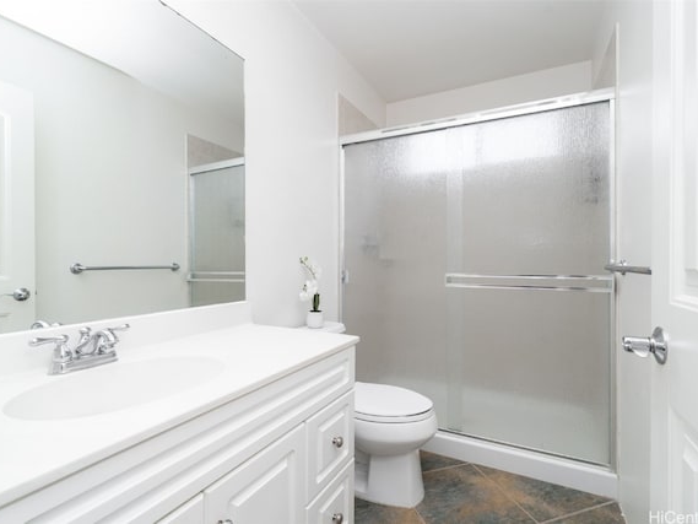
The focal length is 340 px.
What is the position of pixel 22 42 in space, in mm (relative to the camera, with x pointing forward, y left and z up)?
(903, 837, 564)

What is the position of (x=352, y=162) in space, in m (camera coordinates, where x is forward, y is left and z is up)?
(2.28, -0.03, 0.66)

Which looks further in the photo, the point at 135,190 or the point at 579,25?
the point at 579,25

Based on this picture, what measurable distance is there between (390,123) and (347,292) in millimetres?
1679

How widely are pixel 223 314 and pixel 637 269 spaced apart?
1.52m

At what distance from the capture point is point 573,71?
2367mm

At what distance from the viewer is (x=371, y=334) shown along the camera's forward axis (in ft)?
7.33

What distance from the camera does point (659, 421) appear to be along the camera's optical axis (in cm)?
59

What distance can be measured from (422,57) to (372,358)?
2.04 meters

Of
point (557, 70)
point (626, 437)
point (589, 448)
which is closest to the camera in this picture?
point (626, 437)

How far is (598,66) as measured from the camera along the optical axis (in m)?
2.00

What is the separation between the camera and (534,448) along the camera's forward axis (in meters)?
1.76

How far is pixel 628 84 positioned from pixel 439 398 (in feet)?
5.74

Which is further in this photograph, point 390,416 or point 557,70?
point 557,70

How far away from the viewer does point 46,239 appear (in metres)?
0.95

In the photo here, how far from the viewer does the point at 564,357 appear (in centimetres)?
170

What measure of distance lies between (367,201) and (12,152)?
65.7 inches

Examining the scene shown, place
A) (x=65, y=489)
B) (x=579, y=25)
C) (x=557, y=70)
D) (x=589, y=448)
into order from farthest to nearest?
1. (x=557, y=70)
2. (x=579, y=25)
3. (x=589, y=448)
4. (x=65, y=489)

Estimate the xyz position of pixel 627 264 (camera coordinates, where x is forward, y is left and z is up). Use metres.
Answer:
(1.35, -1.12, -0.01)

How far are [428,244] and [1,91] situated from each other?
1.81 metres

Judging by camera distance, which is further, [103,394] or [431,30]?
[431,30]

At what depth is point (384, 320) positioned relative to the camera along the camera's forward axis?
7.17 feet

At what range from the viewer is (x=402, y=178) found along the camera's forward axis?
2129mm
